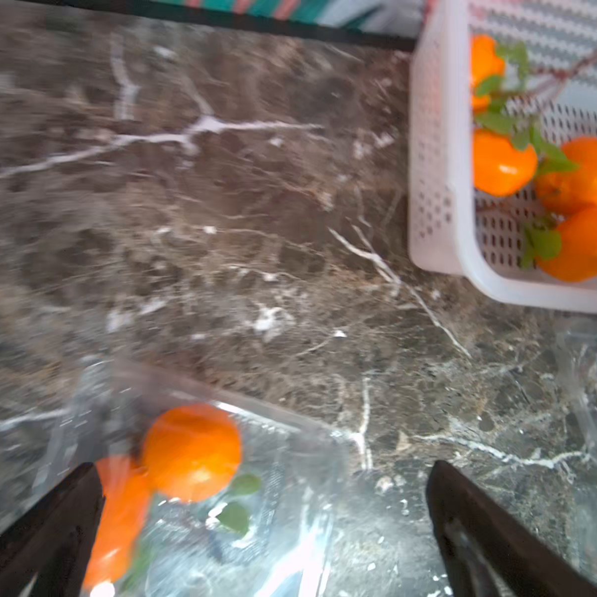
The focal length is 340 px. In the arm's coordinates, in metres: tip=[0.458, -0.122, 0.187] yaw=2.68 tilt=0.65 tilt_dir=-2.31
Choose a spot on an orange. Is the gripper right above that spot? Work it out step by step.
Orange: pixel (194, 442)
Spot straight below the gripper: (216, 393)
Error right in the picture ≈ -0.017 m
Error up in the picture ≈ -0.021 m
Picture right, in the arm's axes = (cos(yaw), sin(yaw)) = (cos(2.68), sin(2.68)) = (-0.895, 0.445)
Picture up, in the arm's axes = (-sin(yaw), cos(yaw)) = (-0.445, -0.895)
Move = error right × picture right + error up × picture up = -0.017 × (-0.895, 0.445) + (-0.021) × (-0.445, -0.895) = (0.025, 0.011) m
Target = tip + move = (0.458, -0.122) + (0.025, 0.011) = (0.483, -0.111) m
Length of the move = √(0.025² + 0.011²) = 0.027 m
Lined up (within 0.02 m)? 0.027 ≥ 0.02, so no
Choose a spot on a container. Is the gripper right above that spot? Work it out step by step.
Container: pixel (201, 560)
Spot straight below the gripper: (216, 393)
Error right in the picture ≈ -0.009 m
Error up in the picture ≈ -0.113 m
Picture right, in the arm's axes = (cos(yaw), sin(yaw)) = (cos(2.68), sin(2.68)) = (-0.895, 0.445)
Picture up, in the arm's axes = (-sin(yaw), cos(yaw)) = (-0.445, -0.895)
Move = error right × picture right + error up × picture up = -0.009 × (-0.895, 0.445) + (-0.113) × (-0.445, -0.895) = (0.058, 0.097) m
Target = tip + move = (0.458, -0.122) + (0.058, 0.097) = (0.516, -0.025) m
Length of the move = √(0.058² + 0.097²) = 0.113 m
Lined up (within 0.02 m)? 0.113 ≥ 0.02, so no
